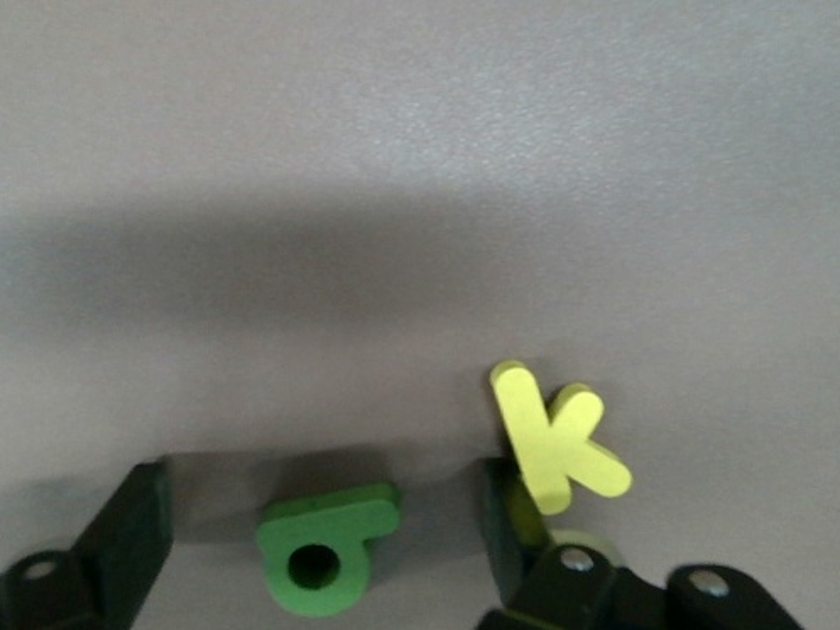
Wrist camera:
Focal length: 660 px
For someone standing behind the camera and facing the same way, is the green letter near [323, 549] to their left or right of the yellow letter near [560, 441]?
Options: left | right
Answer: left
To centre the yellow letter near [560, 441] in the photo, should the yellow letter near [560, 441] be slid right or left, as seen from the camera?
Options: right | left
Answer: left
